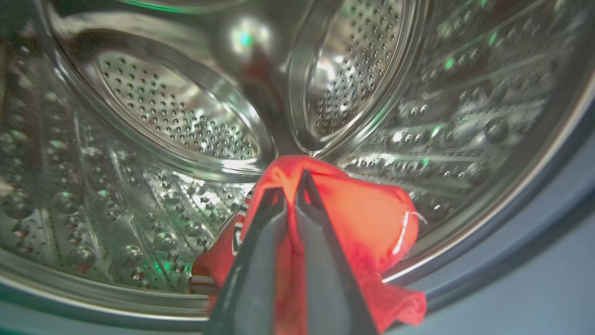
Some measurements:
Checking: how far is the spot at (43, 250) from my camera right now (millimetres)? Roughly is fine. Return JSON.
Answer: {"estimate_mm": 133}
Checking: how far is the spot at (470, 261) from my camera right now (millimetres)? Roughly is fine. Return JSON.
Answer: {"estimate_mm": 166}
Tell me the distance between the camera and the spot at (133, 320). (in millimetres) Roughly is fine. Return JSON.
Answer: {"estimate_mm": 162}
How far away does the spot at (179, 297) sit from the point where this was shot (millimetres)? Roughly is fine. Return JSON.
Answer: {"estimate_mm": 198}
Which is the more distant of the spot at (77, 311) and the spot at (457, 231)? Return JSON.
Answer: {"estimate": "spot at (457, 231)"}
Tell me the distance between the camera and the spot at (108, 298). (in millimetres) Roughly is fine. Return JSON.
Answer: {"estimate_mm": 159}
